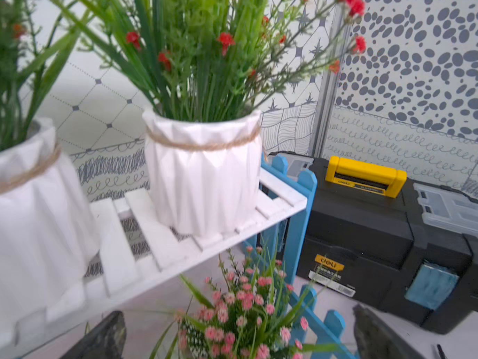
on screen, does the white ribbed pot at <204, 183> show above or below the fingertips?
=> above
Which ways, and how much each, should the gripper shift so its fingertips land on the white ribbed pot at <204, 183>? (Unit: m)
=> left by 0.023 m / up by 0.024 m / forward by 0.074 m
